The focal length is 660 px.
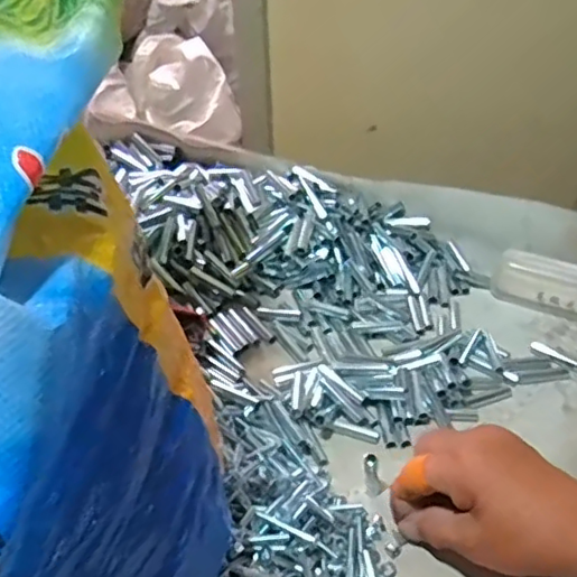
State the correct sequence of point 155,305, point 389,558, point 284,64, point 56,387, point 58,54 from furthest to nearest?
point 284,64 > point 389,558 > point 155,305 > point 58,54 > point 56,387

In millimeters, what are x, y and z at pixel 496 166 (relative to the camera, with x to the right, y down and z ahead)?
(290, -165, 929)

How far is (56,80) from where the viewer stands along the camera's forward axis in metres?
0.240

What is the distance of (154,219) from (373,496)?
34.9 centimetres

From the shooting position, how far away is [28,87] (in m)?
0.235

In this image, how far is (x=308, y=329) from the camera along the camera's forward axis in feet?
1.987

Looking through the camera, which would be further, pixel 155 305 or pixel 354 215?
pixel 354 215

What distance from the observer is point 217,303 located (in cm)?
63.4

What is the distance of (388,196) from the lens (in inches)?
27.33

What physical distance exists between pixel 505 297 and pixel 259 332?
240 mm

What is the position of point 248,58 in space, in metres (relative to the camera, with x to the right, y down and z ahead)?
(-0.041, -0.250, 0.802)

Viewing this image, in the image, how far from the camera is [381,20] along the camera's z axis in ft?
2.862

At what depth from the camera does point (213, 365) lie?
1.889ft

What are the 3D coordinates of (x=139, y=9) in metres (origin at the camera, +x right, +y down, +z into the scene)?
(-0.231, -0.435, 1.183)

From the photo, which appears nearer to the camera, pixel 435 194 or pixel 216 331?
pixel 216 331

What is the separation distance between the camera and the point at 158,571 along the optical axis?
0.285 m

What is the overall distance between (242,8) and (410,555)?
0.592 metres

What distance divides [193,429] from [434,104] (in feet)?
2.378

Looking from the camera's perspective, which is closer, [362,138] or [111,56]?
[111,56]

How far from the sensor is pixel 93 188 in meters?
0.269

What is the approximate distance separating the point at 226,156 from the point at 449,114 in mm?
337

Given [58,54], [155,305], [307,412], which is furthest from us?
[307,412]

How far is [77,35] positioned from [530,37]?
67.8cm
